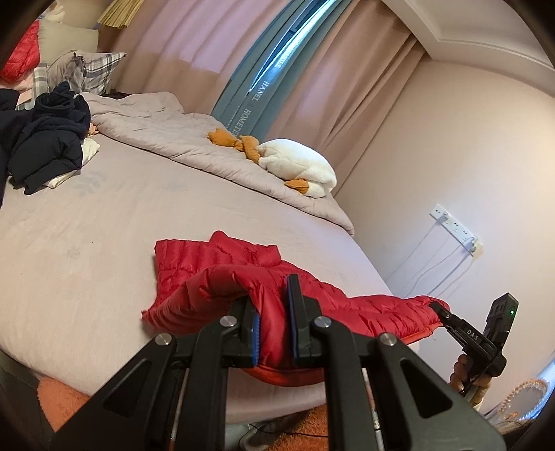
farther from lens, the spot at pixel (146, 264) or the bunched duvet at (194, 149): the bunched duvet at (194, 149)
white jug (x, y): no white jug in this image
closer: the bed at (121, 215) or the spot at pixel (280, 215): the bed at (121, 215)
